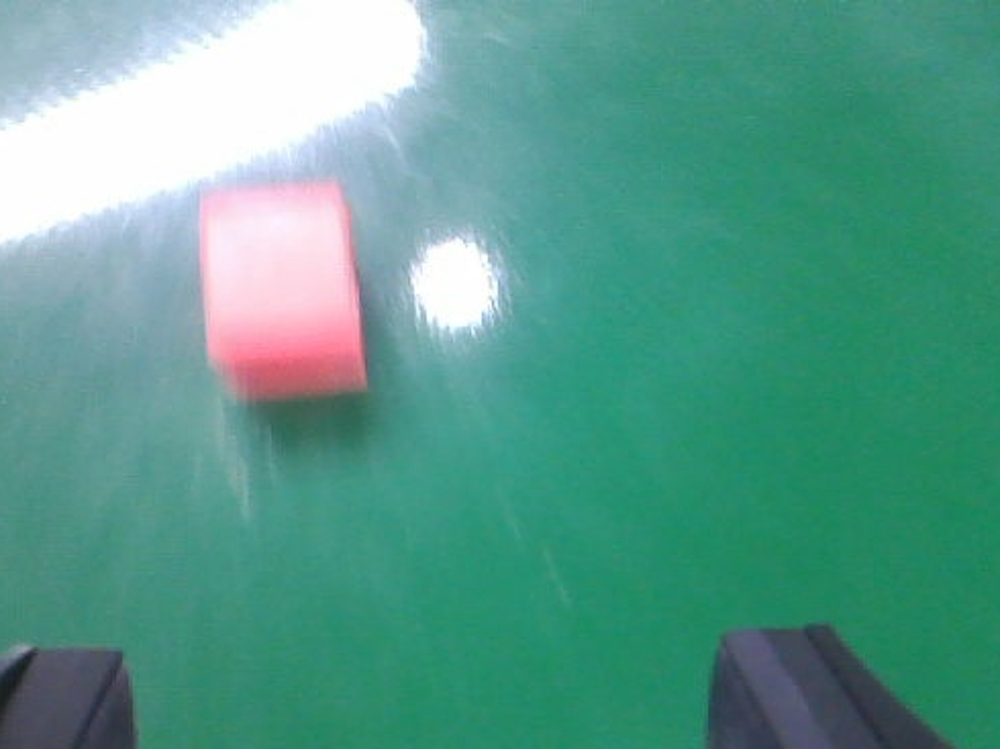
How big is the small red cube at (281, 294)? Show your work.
Actual size ~ 5.7 cm
Endpoints: (273, 185), (289, 397)
Size in the image = sqrt((289 - 273)**2 + (397 - 185)**2) = 213 px
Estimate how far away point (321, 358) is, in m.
0.228
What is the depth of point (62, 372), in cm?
25.0
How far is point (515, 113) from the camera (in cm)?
26.6
